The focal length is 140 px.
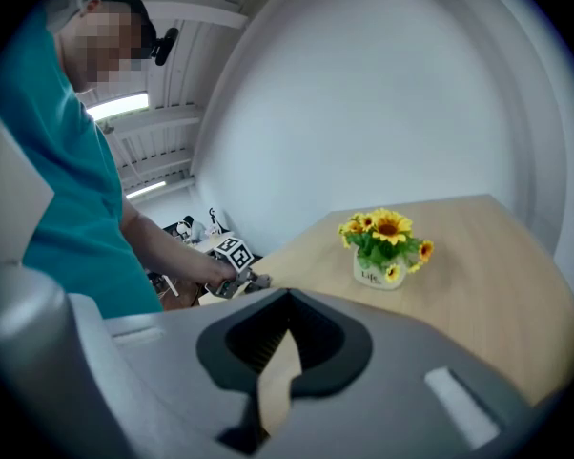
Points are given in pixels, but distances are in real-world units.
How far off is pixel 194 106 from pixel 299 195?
242.0cm

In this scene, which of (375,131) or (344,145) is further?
(344,145)

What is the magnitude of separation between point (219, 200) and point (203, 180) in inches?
36.16

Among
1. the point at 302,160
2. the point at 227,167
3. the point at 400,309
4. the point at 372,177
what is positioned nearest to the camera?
the point at 400,309

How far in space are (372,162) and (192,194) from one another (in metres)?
5.110

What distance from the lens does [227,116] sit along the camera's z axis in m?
1.469

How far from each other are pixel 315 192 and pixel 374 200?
18.34 inches

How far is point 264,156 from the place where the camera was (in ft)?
4.410

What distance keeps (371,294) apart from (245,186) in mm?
1887

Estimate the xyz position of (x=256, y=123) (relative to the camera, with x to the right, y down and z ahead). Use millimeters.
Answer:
(-301, -1047, 1209)

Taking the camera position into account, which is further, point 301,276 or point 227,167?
point 227,167

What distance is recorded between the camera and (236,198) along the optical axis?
219.5 centimetres

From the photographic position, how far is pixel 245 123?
4.304ft

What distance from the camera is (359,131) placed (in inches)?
26.92

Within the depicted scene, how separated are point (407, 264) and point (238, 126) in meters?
1.912

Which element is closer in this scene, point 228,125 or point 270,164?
point 270,164

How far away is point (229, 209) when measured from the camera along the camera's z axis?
2.644 metres

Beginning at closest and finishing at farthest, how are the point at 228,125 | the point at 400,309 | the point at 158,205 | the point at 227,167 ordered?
the point at 400,309 → the point at 228,125 → the point at 227,167 → the point at 158,205

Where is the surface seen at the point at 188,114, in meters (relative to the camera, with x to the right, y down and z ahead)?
(-1.584, -1.801, 1.634)

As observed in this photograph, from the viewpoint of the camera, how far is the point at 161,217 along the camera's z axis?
3738 mm

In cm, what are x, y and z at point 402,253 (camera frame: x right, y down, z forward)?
(22.7, 4.9, 23.7)

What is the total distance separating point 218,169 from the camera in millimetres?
2249

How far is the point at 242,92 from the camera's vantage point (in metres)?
1.117
